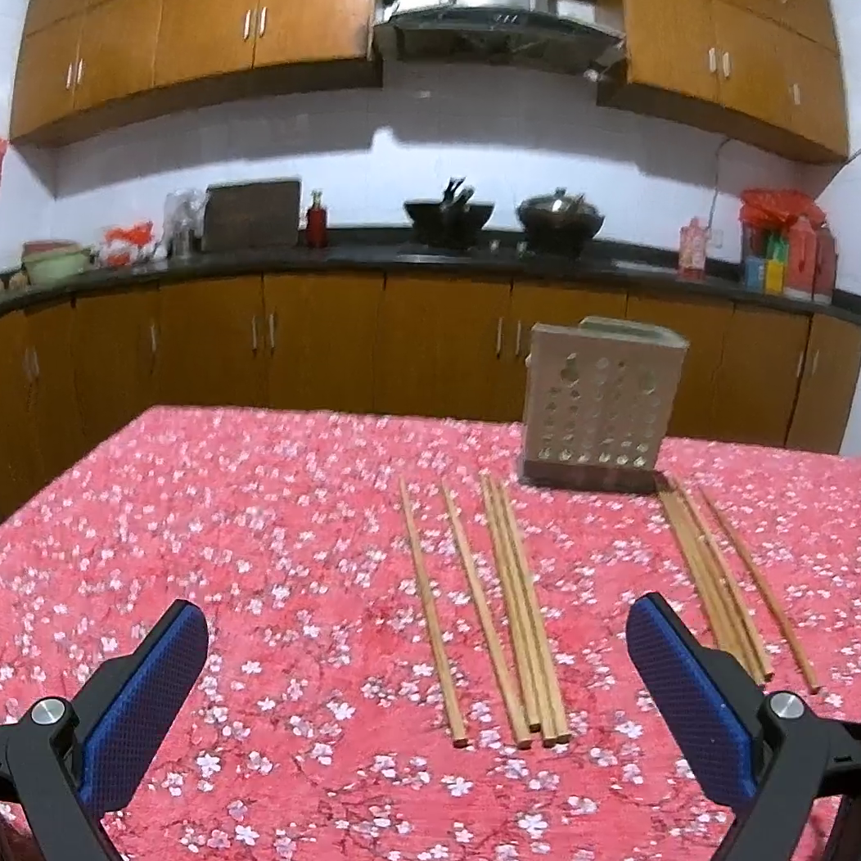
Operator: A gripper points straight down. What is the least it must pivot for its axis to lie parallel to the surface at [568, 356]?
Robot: roughly 7°
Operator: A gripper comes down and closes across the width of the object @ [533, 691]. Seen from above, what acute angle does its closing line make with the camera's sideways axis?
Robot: roughly 2°
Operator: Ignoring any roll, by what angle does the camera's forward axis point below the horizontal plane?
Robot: roughly 23°
